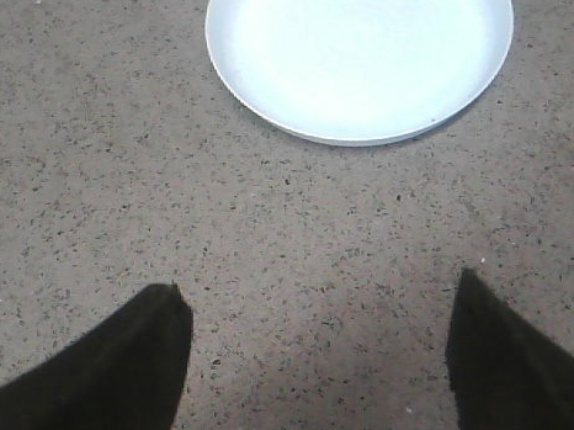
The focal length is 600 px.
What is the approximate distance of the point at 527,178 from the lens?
32.0 cm

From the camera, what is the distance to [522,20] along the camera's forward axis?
36.8 cm

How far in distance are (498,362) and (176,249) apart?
9.60 inches

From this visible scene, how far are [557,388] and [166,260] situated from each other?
0.260 meters

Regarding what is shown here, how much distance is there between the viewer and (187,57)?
38.2cm

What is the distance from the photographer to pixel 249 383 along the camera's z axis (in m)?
0.288

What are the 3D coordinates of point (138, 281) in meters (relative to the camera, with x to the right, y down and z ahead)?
(-0.076, 0.034, 0.317)

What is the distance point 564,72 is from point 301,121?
6.26 inches

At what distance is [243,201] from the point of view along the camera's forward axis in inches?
13.04

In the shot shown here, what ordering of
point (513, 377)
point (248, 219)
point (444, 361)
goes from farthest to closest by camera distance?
1. point (248, 219)
2. point (444, 361)
3. point (513, 377)

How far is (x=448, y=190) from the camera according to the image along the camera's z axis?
0.321m

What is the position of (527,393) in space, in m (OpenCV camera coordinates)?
(0.035, 0.026, 0.086)

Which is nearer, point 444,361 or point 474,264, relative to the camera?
point 444,361

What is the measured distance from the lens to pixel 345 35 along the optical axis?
0.372 meters

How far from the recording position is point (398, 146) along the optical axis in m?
0.337

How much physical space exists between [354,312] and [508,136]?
134 mm

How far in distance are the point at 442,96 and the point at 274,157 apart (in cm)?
10.3

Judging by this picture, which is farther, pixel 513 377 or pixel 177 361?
pixel 177 361

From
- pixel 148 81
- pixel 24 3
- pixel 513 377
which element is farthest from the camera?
pixel 24 3

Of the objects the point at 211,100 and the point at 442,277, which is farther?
the point at 211,100

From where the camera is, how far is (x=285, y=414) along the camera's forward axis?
28.0cm

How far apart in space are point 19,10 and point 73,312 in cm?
22.5

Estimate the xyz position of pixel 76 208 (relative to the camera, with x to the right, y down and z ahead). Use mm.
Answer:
(-115, -4, 340)
